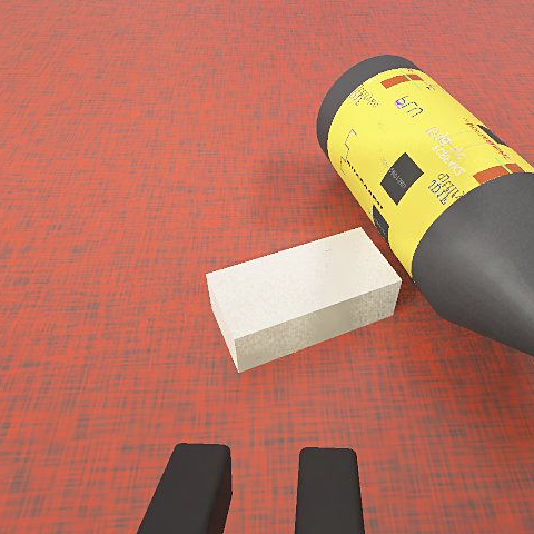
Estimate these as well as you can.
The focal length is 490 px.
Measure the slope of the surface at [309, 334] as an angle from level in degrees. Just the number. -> 90
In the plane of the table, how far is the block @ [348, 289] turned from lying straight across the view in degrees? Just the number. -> 22
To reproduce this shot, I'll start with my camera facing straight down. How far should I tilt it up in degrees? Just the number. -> 43
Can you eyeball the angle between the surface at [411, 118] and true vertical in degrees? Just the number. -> 68
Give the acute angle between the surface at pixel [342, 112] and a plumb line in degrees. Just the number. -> 31
